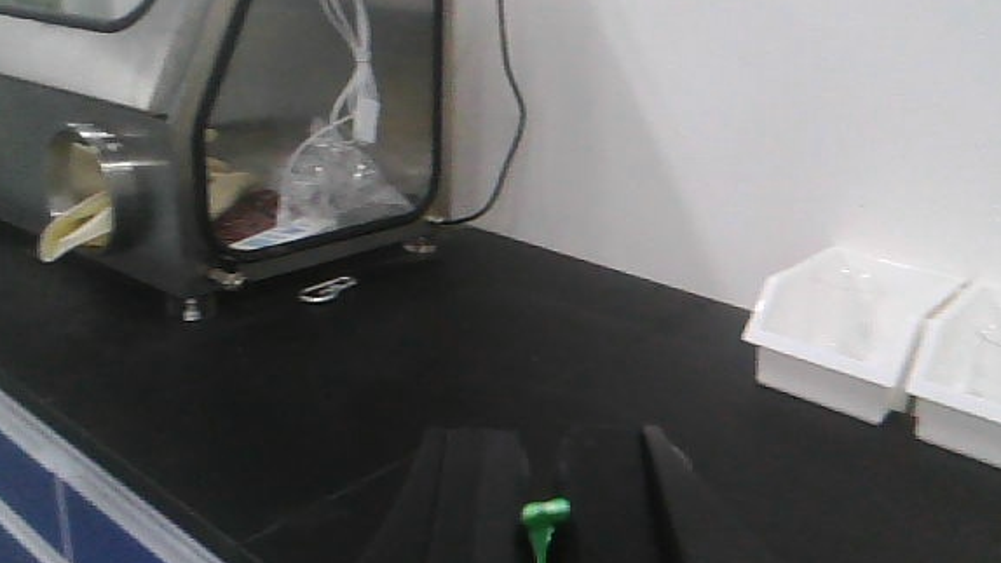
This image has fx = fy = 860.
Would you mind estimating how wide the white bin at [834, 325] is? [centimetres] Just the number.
15.5
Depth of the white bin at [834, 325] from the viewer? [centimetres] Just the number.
97.4
